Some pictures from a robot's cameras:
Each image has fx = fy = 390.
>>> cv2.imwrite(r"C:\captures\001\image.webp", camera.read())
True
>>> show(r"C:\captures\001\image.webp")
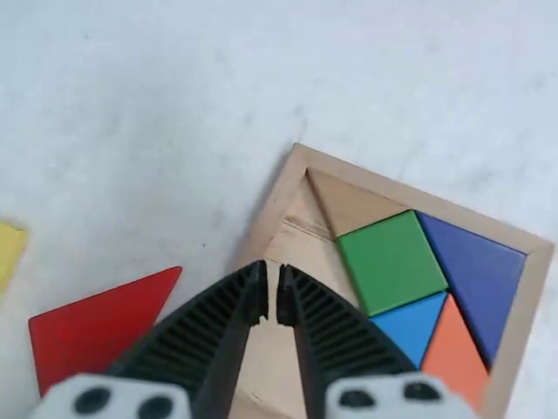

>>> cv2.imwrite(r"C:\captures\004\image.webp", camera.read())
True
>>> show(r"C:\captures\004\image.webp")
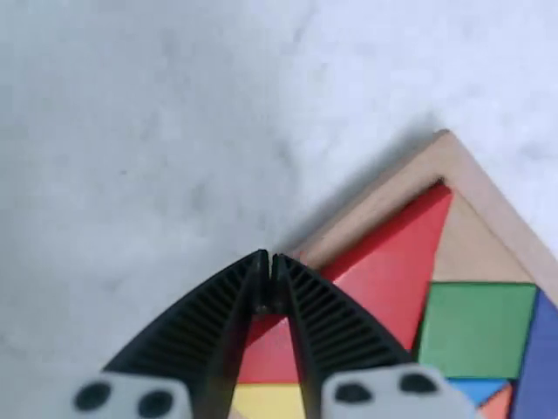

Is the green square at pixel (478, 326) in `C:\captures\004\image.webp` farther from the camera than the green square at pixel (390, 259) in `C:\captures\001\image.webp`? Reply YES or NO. NO
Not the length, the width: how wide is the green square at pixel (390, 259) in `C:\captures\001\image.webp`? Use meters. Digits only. 0.034
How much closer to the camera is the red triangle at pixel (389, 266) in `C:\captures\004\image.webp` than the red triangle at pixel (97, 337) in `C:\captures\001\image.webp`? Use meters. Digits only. 0.035
